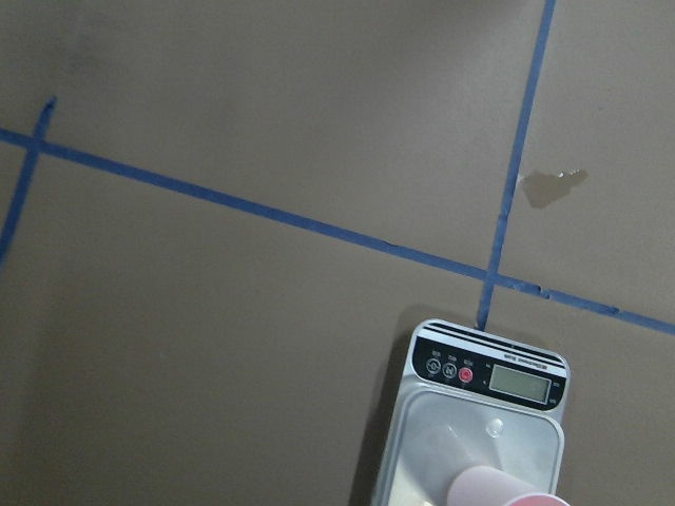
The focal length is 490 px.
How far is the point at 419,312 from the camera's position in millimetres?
436

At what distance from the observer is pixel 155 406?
0.399 metres

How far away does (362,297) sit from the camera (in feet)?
1.409

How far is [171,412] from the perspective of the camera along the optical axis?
1.315 feet

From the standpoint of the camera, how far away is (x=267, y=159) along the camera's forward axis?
1.392ft

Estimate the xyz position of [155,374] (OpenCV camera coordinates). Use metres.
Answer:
(-0.149, 0.097, 0.401)

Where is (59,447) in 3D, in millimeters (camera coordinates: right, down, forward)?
(-220, 152, 387)

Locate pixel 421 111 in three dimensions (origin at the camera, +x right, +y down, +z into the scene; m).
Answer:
(0.076, -0.132, 0.447)

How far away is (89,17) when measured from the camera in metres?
0.408

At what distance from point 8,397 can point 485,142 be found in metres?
0.456

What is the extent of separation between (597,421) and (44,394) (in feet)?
1.580

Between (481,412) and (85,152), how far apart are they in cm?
39.0

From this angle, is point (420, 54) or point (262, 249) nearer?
point (262, 249)

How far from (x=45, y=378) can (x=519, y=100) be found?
1.564ft

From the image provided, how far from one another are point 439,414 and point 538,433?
3.70 inches

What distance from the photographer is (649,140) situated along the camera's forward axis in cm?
48.1

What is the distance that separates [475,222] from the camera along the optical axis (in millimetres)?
449

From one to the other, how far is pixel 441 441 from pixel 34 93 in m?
0.439

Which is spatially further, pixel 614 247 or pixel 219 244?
pixel 614 247

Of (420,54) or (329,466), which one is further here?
(420,54)

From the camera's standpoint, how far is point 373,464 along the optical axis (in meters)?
0.423
